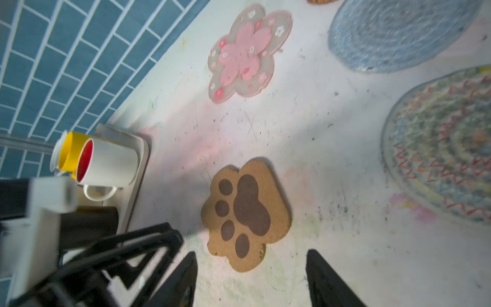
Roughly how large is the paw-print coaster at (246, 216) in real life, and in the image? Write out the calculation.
Physical size ≈ 11.8 cm
Opposite edges: (221, 169), (262, 259)
Size in the image = √((262 − 221)² + (259 − 169)²) = 99 px
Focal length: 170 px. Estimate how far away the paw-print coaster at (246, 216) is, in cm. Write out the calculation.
Distance = focal length × physical size ÷ size in the image = 170 × 11.8 ÷ 99 = 20.3 cm
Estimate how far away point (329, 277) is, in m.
0.07
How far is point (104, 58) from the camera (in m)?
0.46
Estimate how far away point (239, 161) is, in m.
0.24
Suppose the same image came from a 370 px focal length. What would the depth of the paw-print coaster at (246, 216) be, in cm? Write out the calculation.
Distance = focal length × physical size ÷ size in the image = 370 × 11.8 ÷ 99 = 44.1 cm
